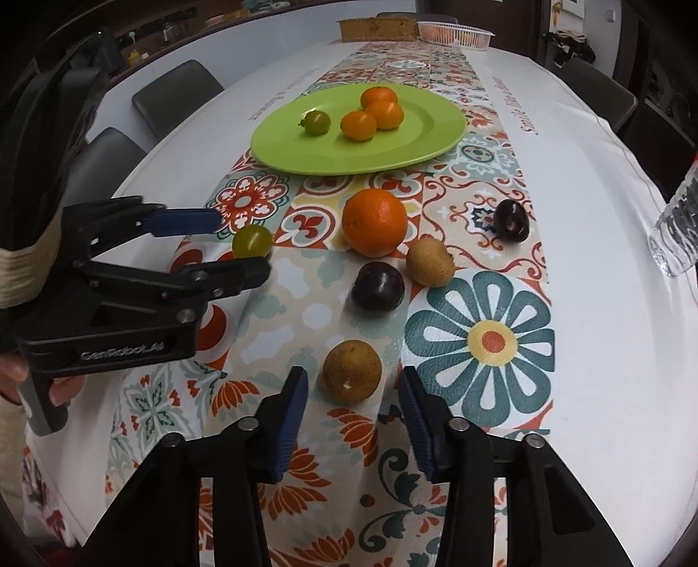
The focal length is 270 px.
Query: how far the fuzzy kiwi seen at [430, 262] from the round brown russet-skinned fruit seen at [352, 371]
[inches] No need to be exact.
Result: 3
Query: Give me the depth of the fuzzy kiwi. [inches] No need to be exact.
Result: 5
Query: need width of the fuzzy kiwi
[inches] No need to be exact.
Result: 1
